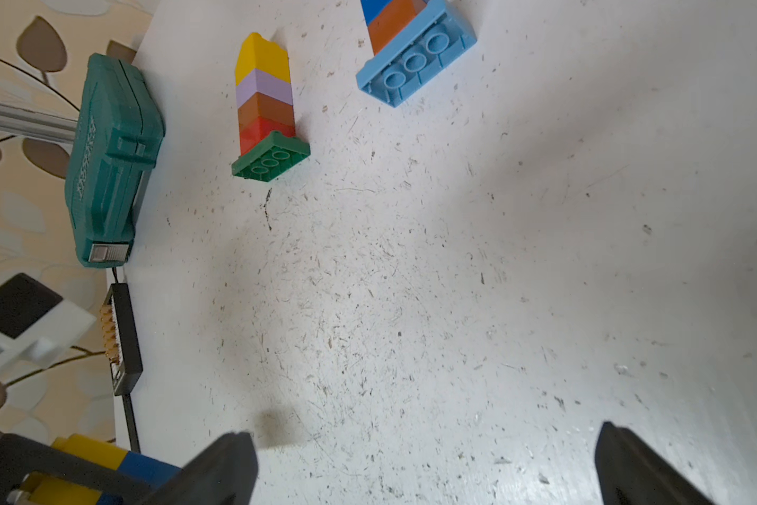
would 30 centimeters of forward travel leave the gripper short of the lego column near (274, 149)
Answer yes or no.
No.
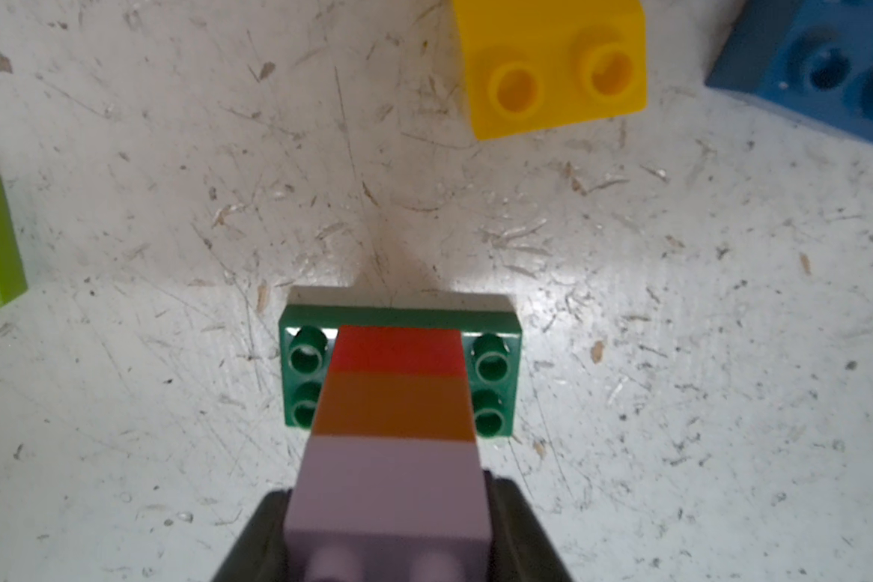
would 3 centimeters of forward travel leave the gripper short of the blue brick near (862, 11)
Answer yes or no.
Yes.
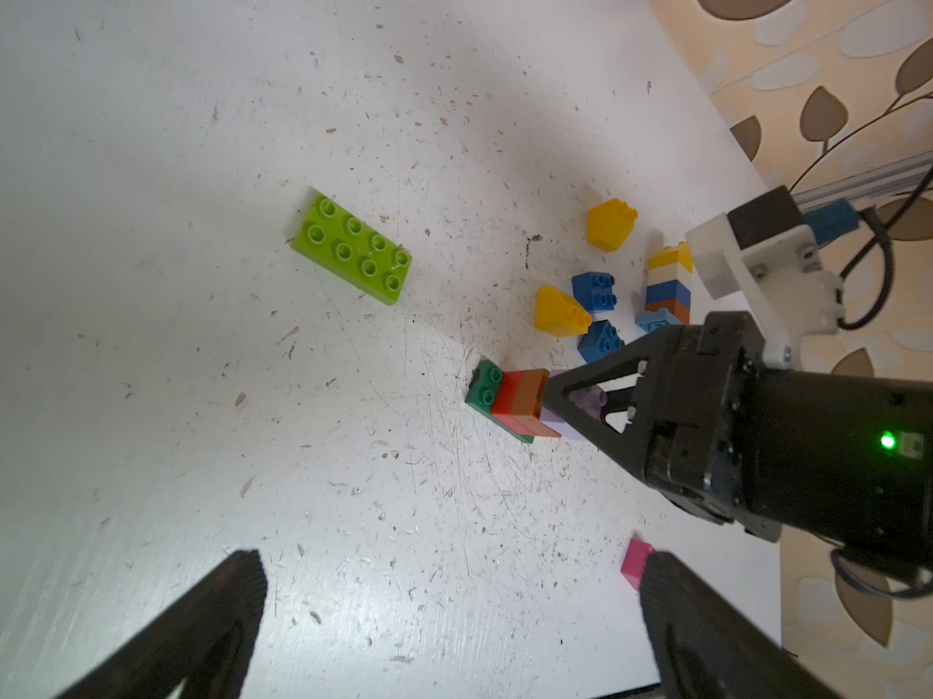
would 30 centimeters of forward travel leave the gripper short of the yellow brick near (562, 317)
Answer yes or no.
No.
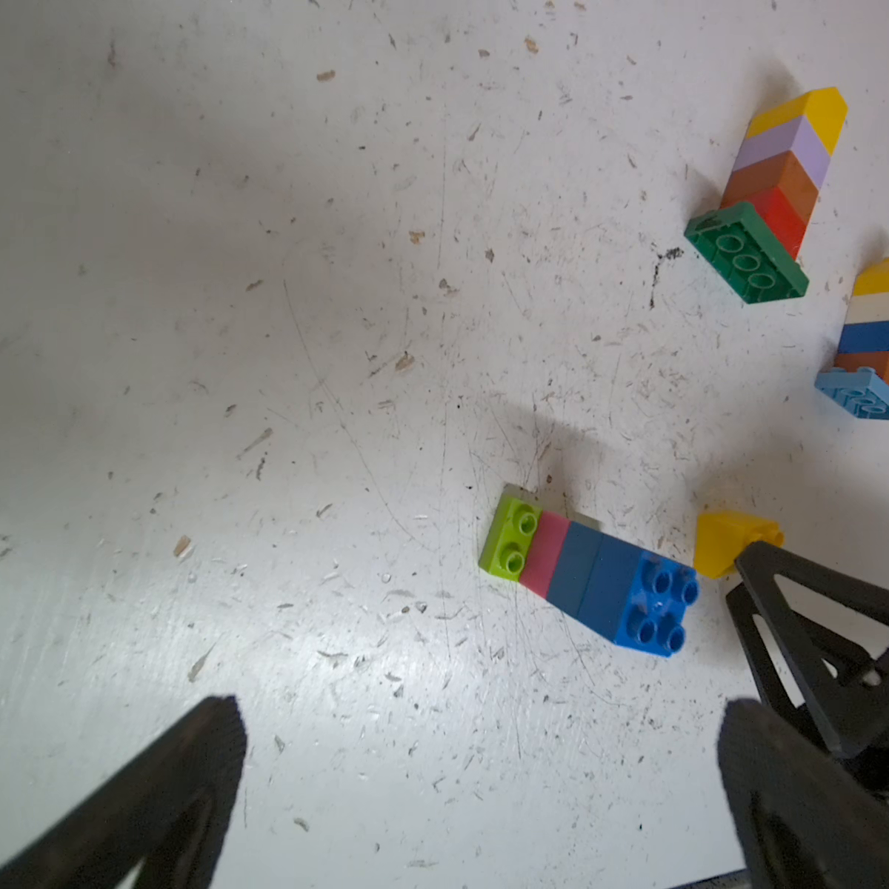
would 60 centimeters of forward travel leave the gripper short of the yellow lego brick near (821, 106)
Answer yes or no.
No.
